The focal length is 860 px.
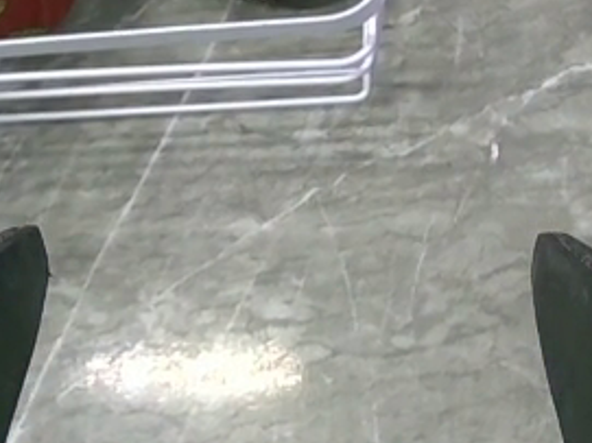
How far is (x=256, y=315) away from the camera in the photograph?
0.392m

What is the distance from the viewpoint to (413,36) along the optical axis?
0.418 metres

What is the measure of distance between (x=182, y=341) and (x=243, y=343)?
29mm

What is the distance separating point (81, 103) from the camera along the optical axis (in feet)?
1.472

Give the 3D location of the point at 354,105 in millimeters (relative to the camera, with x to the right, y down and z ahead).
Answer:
(29, -56, 414)

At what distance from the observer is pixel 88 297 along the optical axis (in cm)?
41.3

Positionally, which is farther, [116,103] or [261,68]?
[116,103]

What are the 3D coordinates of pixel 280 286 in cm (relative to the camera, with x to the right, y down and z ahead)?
(-0.7, 2.9, 39.3)

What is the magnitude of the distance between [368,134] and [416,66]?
0.042 m

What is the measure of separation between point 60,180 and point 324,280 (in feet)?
0.485

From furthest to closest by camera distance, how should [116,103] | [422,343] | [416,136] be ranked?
[116,103] → [416,136] → [422,343]

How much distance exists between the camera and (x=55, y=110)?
0.451m

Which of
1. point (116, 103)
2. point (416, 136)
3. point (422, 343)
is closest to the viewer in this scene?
point (422, 343)

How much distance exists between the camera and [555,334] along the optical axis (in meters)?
0.136

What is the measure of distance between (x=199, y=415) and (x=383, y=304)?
93 millimetres

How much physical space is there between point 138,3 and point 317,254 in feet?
0.580

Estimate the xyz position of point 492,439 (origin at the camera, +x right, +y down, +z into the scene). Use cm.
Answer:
(8.0, 8.8, 35.4)

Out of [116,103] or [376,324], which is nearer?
[376,324]

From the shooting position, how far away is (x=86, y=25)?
1.520ft

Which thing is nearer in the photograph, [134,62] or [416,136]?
[416,136]

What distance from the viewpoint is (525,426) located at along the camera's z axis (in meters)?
0.353

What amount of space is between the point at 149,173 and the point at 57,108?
0.069 metres

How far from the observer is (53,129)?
447 millimetres
